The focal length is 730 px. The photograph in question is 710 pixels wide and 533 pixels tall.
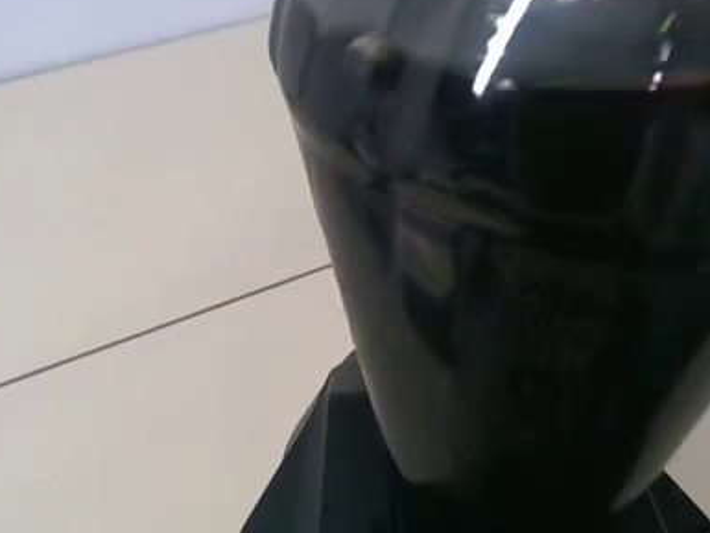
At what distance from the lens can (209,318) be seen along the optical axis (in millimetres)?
269

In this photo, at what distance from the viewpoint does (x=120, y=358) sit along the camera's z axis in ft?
0.839

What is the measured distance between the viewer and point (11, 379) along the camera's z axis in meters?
0.254

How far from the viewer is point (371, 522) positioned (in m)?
0.060

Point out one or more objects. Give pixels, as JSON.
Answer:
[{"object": "dark drink", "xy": [572, 279]}]

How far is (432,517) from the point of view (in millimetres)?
62

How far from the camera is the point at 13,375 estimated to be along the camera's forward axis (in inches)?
10.08
